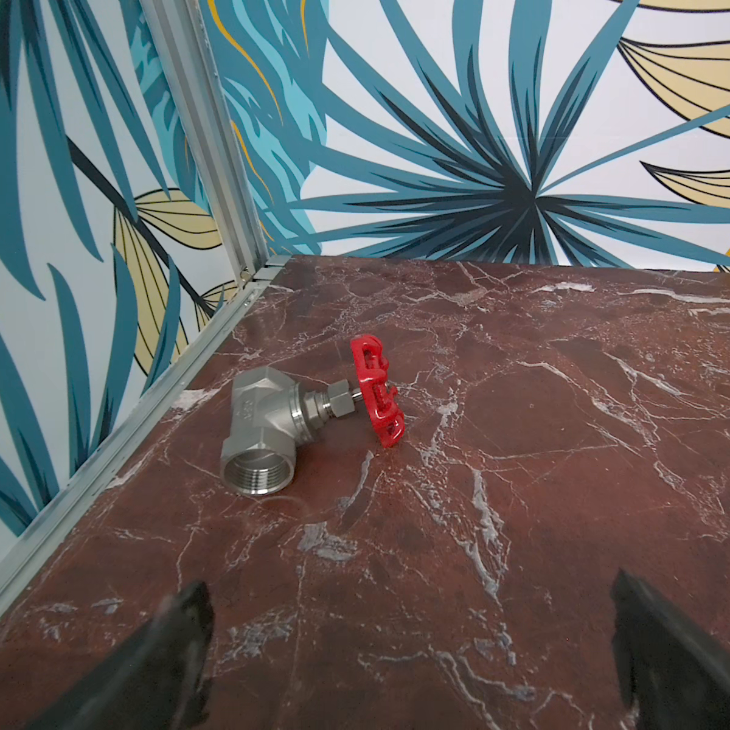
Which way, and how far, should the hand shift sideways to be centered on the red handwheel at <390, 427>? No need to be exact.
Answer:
13 mm left
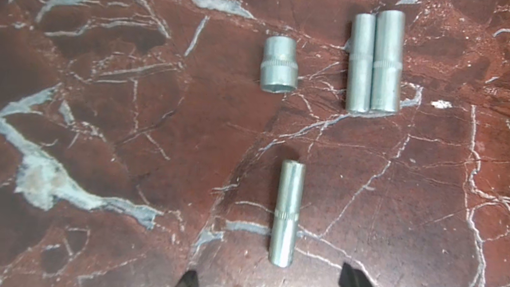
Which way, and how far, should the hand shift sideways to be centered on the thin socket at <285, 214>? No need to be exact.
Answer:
7 mm right
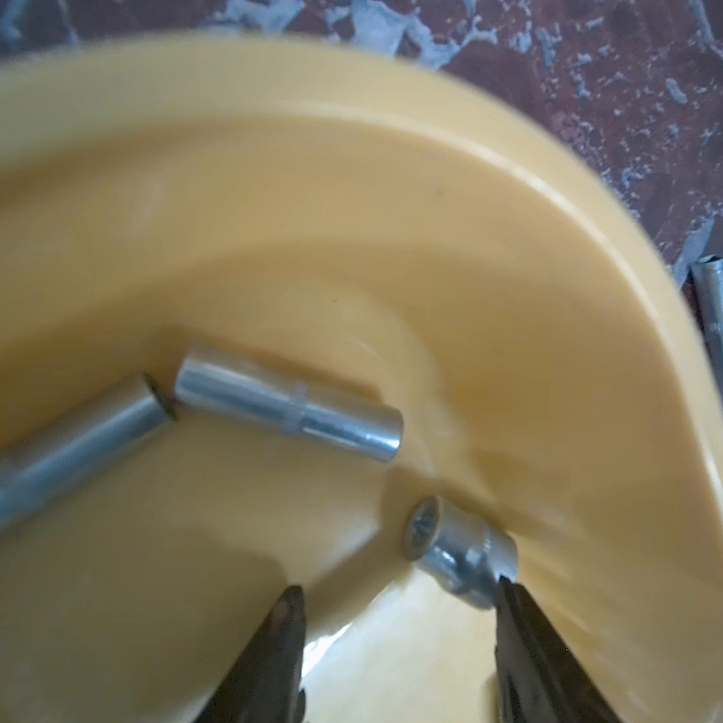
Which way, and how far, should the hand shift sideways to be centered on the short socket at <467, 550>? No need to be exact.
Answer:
14 mm right
